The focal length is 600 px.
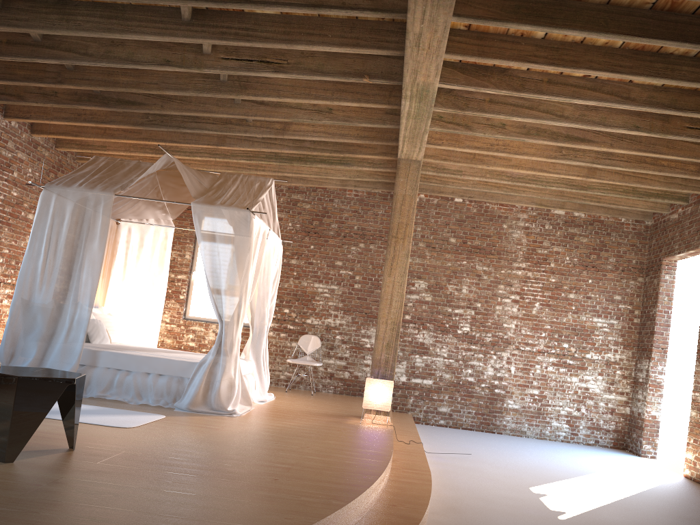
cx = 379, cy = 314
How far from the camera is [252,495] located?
3326 mm

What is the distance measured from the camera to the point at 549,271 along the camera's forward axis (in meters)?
9.73

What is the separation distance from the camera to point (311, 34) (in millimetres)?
5084

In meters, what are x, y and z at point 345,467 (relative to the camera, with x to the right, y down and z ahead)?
(-0.24, 1.10, 4.33)

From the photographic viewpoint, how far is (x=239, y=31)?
16.7 feet

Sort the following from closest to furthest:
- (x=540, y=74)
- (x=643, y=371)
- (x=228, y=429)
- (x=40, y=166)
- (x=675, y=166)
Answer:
(x=228, y=429) → (x=540, y=74) → (x=675, y=166) → (x=40, y=166) → (x=643, y=371)

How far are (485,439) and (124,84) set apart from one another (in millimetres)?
6473

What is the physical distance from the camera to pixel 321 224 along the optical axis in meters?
9.80

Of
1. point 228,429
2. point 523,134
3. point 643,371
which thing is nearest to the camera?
point 228,429

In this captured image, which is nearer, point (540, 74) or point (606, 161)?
point (540, 74)

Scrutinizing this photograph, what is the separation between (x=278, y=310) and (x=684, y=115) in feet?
20.8

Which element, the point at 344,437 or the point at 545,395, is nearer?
the point at 344,437

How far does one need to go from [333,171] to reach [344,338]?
2.61 meters

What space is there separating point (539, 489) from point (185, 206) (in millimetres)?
5538

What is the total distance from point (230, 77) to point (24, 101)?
101 inches

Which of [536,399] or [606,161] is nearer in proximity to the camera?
[606,161]

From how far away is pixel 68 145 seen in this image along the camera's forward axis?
864 centimetres

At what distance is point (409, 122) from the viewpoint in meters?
5.99

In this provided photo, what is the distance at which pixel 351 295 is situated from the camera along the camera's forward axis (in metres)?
9.75

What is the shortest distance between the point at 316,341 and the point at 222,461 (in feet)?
18.2

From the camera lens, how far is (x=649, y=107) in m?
5.62

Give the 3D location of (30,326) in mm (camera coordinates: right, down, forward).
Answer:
(-3587, 121, 6186)

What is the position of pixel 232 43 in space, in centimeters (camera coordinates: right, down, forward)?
(-127, -230, 512)
